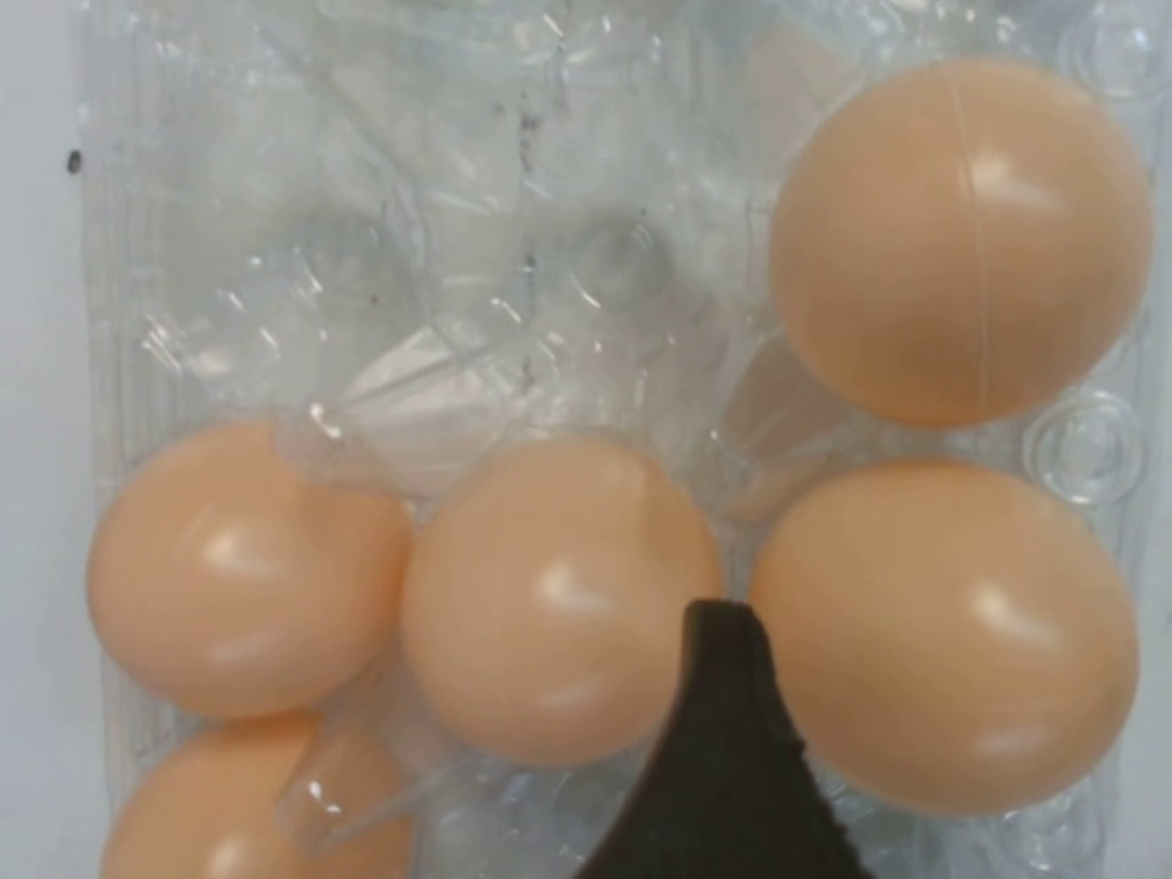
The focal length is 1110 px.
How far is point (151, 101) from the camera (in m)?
0.20
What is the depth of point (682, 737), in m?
0.08
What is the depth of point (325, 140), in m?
0.19
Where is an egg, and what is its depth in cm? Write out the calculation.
Pixel: (962, 237)
Edge pixels: (961, 59), (961, 423)
Size in pixels = 423 - 59 = 364 px
Real size ≈ 4.0 cm
Depth = focal length × real size / size in pixels = 1110 × 4.0 / 364 = 12.2 cm
